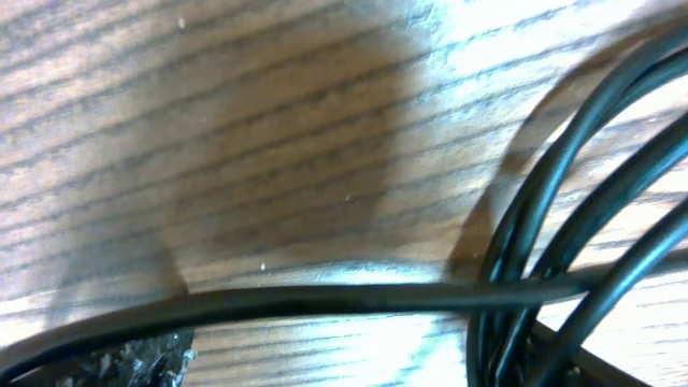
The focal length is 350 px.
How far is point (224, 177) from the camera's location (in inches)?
3.22

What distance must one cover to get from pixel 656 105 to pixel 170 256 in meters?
0.120

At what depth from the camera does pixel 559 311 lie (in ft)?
0.318

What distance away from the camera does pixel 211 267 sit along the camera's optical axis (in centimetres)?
9.1

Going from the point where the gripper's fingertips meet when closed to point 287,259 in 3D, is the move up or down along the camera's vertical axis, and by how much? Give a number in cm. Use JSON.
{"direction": "up", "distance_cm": 1.7}

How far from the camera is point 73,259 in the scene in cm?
9.0

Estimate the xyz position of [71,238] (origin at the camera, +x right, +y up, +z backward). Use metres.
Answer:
(-0.069, -0.011, -0.088)

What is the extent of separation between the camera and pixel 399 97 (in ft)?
0.247

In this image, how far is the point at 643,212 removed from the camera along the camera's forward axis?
0.280ft

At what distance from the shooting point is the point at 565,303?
9.6cm

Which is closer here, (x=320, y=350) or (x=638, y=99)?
(x=638, y=99)

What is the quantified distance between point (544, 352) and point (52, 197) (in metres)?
0.116

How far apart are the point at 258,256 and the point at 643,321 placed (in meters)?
0.109

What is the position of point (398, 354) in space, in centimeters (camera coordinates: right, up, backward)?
(1.6, -4.7, -10.2)

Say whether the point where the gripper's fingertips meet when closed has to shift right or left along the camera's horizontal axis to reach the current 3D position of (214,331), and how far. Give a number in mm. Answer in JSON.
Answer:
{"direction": "left", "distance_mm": 36}

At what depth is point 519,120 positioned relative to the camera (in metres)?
0.077

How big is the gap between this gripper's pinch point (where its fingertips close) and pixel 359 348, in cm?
1.4

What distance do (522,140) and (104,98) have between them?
0.093 m

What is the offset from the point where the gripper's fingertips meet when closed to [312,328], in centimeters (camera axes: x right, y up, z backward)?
(-0.8, -0.4, -0.3)

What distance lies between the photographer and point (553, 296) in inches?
3.33

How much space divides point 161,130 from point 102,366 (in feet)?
0.156

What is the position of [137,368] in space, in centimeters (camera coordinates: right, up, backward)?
(-4.3, -3.6, -7.2)

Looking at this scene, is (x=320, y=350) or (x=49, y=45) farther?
(x=320, y=350)

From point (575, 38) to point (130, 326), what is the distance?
110 mm

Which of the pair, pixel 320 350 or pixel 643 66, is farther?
pixel 320 350
